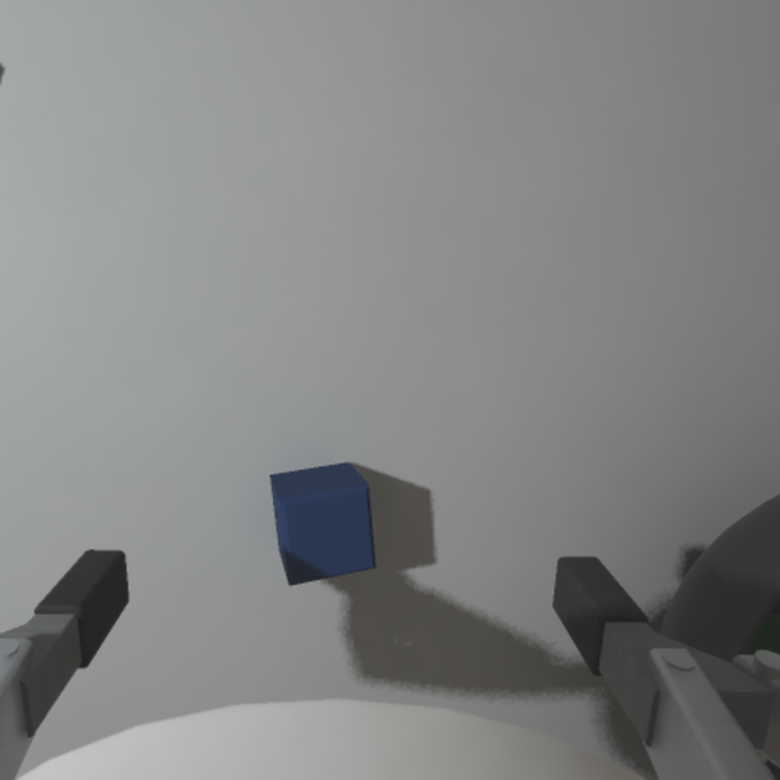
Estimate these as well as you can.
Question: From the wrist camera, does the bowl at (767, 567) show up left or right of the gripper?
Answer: That's right.

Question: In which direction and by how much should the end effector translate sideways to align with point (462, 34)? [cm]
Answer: Approximately 4.0cm to the right.

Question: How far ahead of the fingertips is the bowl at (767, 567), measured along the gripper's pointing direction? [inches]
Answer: 1.9in or so.

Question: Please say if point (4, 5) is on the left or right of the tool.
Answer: Left, no doubt.

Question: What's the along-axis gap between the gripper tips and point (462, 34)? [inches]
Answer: About 3.8in.

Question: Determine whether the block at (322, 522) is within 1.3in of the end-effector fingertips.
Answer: No

